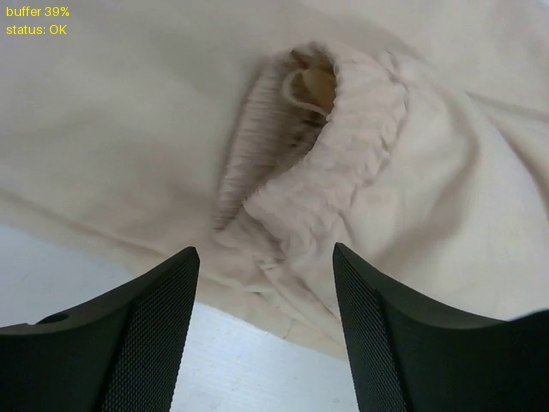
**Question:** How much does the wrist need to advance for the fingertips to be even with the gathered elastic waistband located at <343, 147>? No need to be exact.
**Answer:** 5 centimeters.

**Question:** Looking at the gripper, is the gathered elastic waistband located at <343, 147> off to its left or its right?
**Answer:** Right.

